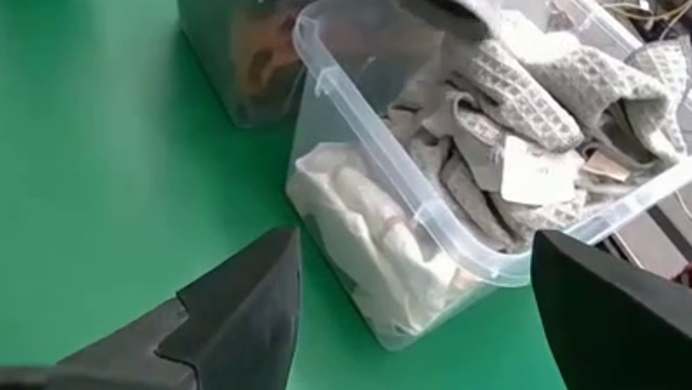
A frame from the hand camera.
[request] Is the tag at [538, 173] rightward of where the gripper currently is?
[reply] Yes
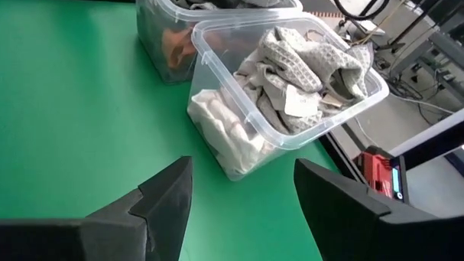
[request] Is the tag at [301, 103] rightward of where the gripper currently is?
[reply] Yes
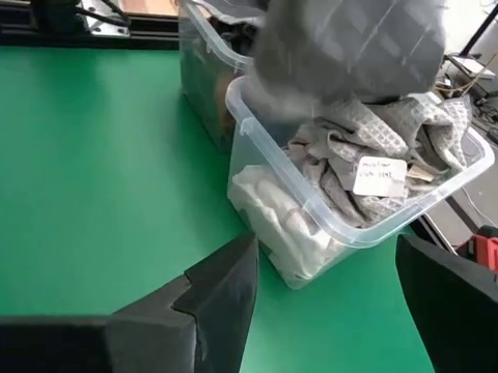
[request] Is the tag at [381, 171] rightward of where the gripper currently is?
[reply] Yes
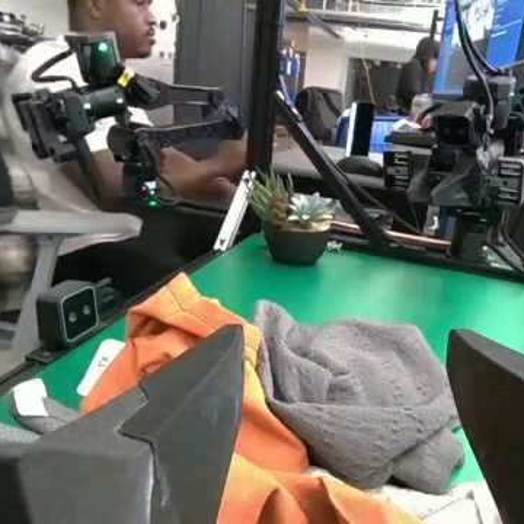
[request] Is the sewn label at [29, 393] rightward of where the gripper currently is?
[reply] No
